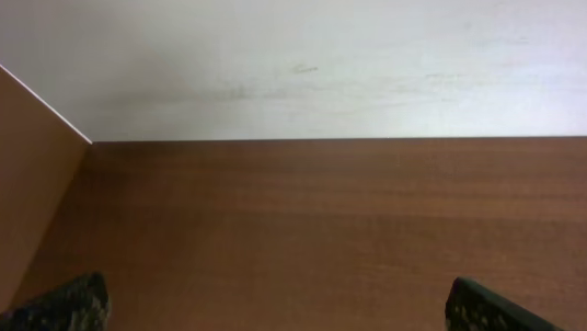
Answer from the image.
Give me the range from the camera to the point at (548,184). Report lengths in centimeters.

54.5 cm from the camera.

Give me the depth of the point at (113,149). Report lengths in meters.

Close to 0.771 m.

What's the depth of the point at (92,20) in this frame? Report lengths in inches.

19.8 in.

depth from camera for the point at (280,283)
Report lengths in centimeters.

Somewhere near 54.1 cm.

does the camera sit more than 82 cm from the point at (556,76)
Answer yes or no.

No.

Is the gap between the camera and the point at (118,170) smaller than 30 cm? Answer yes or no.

No.

